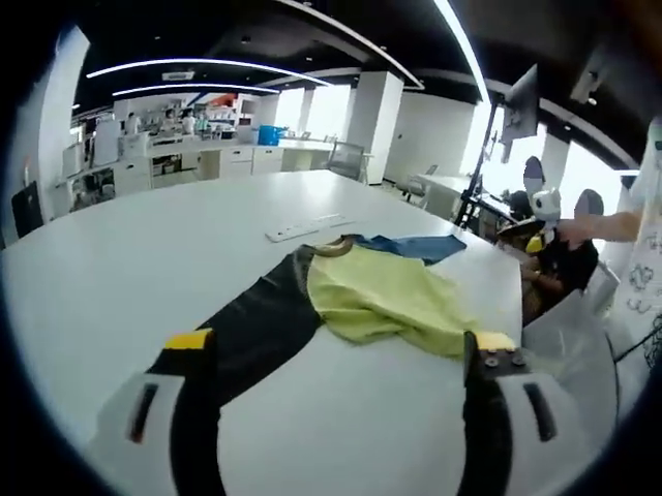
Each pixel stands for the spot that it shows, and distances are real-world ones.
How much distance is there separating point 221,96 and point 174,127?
72.41 inches

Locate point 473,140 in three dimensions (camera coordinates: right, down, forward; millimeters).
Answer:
(2966, -2274, 3747)

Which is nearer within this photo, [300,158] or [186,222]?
[186,222]

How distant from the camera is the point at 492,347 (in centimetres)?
7.4

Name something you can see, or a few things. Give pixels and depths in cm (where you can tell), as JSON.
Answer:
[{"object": "blue sleeve", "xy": [414, 247], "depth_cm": 59.3}, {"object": "white table", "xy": [114, 269]}, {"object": "stand", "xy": [479, 163], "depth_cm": 88.0}, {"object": "black sleeve", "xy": [254, 326], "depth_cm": 27.7}, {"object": "thin white strip", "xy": [305, 226], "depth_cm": 58.2}]

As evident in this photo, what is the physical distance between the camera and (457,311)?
0.376m

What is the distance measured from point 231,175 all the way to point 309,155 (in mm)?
1376

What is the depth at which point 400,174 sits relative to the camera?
4986 millimetres

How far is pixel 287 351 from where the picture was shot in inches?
10.06

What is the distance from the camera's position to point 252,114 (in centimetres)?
426.2

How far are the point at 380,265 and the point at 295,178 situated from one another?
73.0cm

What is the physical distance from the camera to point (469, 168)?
3.996 meters

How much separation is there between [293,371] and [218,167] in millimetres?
2309

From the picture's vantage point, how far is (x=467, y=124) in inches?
146.27

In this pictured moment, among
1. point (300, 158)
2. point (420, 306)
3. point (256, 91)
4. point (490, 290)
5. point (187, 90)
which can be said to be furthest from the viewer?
point (256, 91)

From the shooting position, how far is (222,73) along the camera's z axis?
4054mm

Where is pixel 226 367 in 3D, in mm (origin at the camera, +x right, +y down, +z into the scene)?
(-139, 153, 208)

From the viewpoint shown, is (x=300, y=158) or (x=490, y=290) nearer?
(x=490, y=290)
